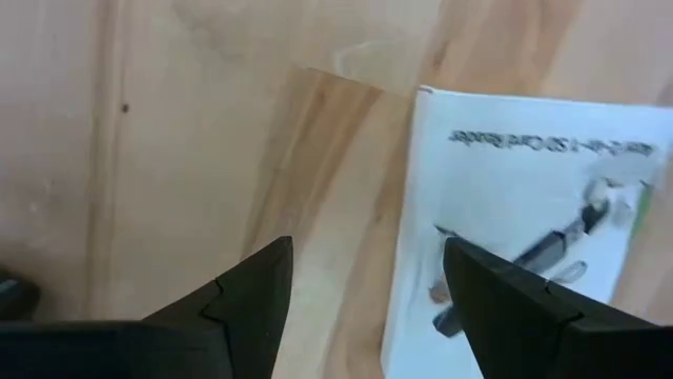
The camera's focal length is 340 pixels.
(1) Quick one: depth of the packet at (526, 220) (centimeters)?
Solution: 12.1 centimeters.
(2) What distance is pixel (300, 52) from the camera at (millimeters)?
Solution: 111 millimeters.
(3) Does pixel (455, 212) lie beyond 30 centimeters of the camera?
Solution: No.
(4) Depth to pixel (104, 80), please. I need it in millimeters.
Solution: 109 millimeters.
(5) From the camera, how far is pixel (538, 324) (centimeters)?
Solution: 6.4 centimeters.
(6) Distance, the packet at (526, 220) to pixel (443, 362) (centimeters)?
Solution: 7.1 centimeters.
